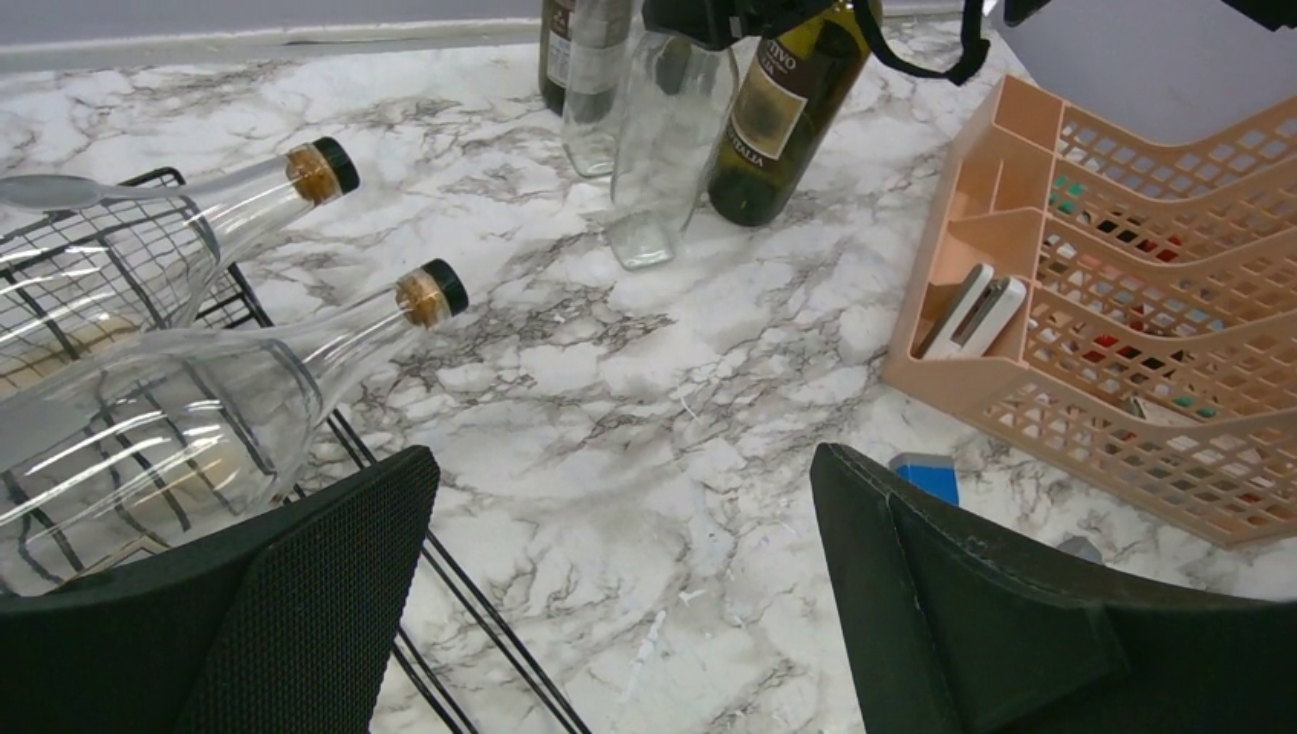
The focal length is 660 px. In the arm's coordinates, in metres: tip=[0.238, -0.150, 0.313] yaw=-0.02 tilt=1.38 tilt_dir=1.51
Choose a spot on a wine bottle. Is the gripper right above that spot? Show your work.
Wine bottle: pixel (110, 268)
Where the gripper would land: (538, 634)
Offset right in the image ~ -0.228 m
Offset up in the image ~ 0.145 m
Image right, in the arm's axes = (cos(yaw), sin(yaw)) = (cos(-0.02), sin(-0.02)) = (1.000, -0.020)
Image up, in the arm's axes = (-sin(yaw), cos(yaw)) = (0.020, 1.000)
Move = offset right * image right + offset up * image up = -0.228 * (1.000, -0.020) + 0.145 * (0.020, 1.000) = (-0.225, 0.150) m
Goal = tip + move = (0.238, -0.150) + (-0.225, 0.150) = (0.013, 0.000) m
Distance to move = sqrt((-0.225)**2 + 0.150**2) = 0.270 m
Lined up (within 0.02 m)? 0.270 >= 0.02, so no
